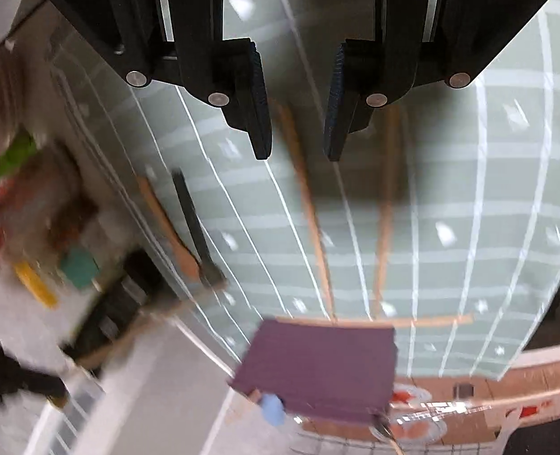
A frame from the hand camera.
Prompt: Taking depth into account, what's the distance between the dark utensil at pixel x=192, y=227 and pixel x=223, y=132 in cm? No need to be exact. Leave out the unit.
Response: 12

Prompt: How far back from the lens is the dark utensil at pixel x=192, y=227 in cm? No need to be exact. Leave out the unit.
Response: 28

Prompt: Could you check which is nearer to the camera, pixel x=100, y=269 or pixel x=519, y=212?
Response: pixel x=519, y=212

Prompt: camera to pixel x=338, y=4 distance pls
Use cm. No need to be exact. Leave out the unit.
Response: 11

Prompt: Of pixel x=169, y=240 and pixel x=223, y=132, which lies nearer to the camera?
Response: pixel x=223, y=132

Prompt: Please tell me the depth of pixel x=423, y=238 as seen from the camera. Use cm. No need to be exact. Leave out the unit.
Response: 19

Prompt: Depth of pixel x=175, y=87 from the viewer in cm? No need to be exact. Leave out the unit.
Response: 18

